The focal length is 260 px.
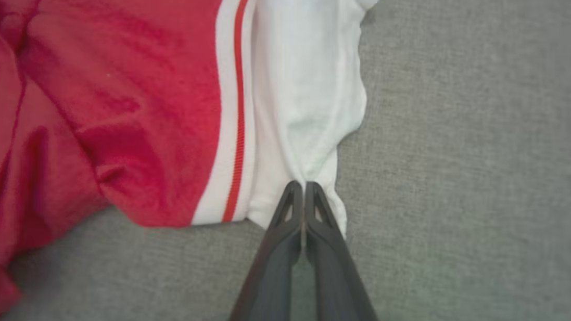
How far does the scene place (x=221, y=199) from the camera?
0.10m

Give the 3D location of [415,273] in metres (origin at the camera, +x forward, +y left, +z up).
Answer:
(0.090, -0.047, -0.041)

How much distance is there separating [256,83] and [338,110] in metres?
0.04

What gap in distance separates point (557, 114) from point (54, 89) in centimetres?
22.9

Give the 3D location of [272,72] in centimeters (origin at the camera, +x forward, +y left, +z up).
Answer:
(10.6, 0.5, 3.6)

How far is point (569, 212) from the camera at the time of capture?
0.300 feet

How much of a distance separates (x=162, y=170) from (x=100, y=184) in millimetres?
28

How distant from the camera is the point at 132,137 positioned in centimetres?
10.9

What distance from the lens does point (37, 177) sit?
10.6cm

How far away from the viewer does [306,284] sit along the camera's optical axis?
91 mm

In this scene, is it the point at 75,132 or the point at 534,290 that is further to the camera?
the point at 75,132

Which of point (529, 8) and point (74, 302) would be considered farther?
point (529, 8)

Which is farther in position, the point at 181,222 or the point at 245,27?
the point at 245,27

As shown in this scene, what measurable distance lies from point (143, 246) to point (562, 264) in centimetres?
16.0

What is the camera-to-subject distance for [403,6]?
126 mm

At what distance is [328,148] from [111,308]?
0.10 metres

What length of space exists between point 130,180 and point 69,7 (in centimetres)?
10.6

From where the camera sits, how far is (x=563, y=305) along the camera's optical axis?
3.26 inches

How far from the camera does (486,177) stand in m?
0.10

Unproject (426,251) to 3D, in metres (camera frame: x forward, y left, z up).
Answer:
(0.092, -0.052, -0.034)

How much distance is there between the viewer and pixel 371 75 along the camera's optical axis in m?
0.12
